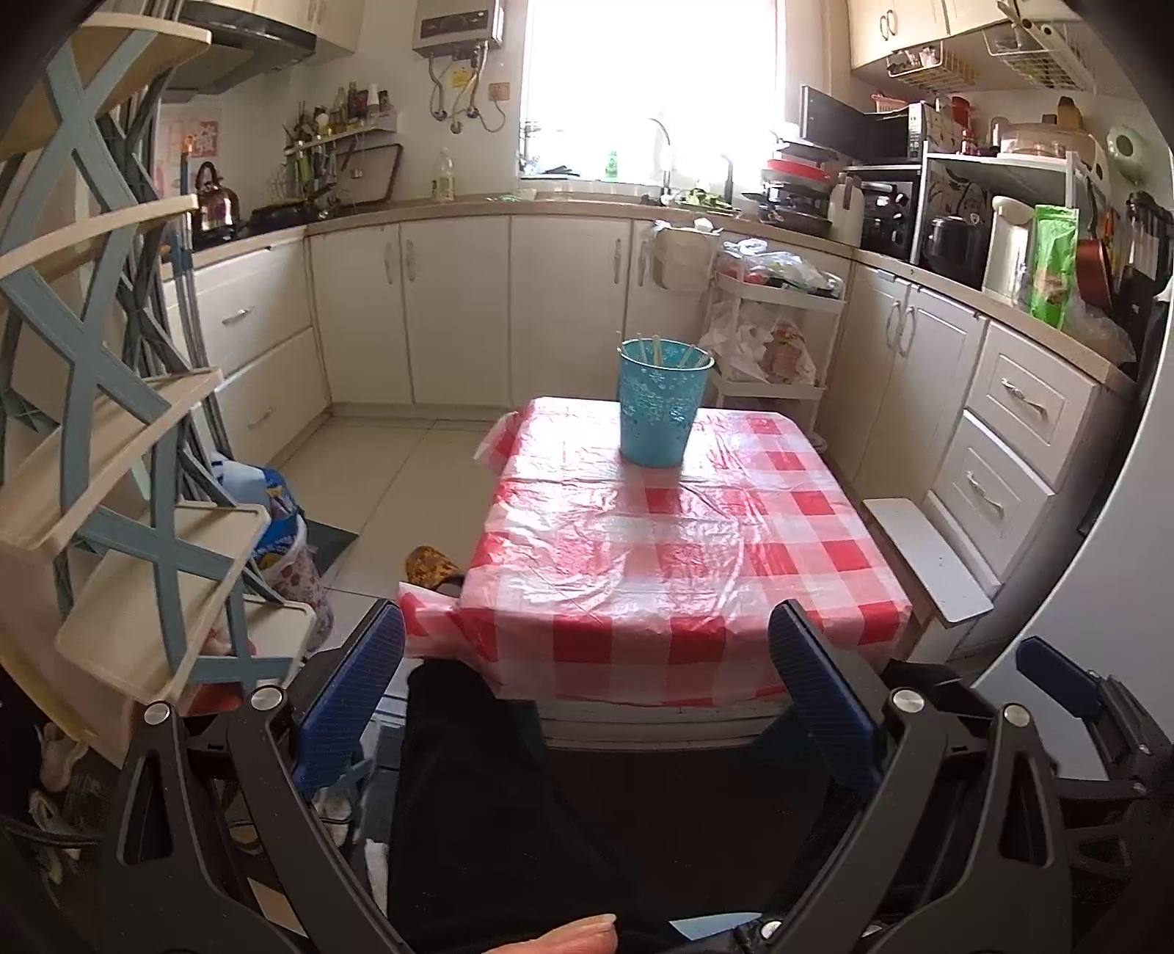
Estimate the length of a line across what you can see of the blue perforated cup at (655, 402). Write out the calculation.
Real size ≈ 11.1 cm
Endpoints: (619, 402), (699, 404)
Size in pixels = √((699 - 619)² + (404 - 402)²) = 80 px
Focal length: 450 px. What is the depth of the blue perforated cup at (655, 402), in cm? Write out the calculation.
Distance = focal length · real size / size in pixels = 450 · 11.1 / 80 = 62.4 cm
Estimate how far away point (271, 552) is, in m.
0.65
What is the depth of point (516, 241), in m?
1.25
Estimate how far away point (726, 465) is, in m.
0.67
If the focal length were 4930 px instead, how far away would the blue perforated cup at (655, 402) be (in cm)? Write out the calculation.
Distance = focal length · real size / size in pixels = 4930 · 11.1 / 80 = 684.0 cm
